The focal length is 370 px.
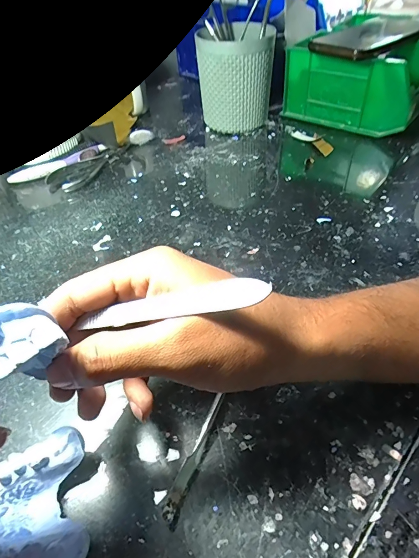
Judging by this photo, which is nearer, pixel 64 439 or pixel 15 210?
pixel 64 439

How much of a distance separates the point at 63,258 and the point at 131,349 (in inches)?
8.50

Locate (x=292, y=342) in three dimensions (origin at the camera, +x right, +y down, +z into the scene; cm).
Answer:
(4.0, 3.1, 17.7)

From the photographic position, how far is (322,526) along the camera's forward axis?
7.17 inches

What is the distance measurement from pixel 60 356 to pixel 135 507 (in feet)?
0.303

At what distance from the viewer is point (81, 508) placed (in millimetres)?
195

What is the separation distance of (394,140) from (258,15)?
23.2 centimetres

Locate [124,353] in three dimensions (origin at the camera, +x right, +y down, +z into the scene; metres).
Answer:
(-0.036, 0.031, 0.154)

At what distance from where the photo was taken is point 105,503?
195mm

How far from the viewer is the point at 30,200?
40.9 centimetres

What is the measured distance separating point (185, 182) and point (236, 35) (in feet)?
0.761

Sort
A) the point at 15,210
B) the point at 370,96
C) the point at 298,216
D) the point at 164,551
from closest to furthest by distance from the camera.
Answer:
the point at 164,551
the point at 298,216
the point at 15,210
the point at 370,96

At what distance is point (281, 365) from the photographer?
17.9 cm

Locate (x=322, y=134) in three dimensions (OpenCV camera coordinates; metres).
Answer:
(0.146, -0.187, 0.471)

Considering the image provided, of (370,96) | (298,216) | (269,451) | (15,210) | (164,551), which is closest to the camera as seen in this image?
(164,551)

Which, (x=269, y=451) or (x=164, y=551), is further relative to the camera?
(x=269, y=451)

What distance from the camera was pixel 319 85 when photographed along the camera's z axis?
0.468 meters

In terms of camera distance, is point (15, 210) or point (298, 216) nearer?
point (298, 216)

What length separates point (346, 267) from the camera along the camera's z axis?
1.011 ft

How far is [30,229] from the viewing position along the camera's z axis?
0.374 metres

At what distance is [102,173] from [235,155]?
0.163 metres

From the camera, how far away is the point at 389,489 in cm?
19.3

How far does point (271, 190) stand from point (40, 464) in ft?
1.049
